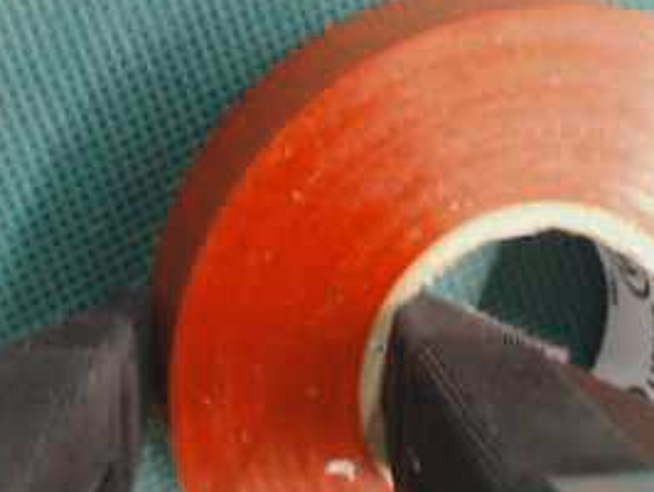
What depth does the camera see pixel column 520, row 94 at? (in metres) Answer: Pixel column 520, row 94 sits about 0.143 m away.
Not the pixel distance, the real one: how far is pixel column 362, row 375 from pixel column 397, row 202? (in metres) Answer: approx 0.017 m
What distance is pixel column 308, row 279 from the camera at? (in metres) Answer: It's roughly 0.144 m from the lens.
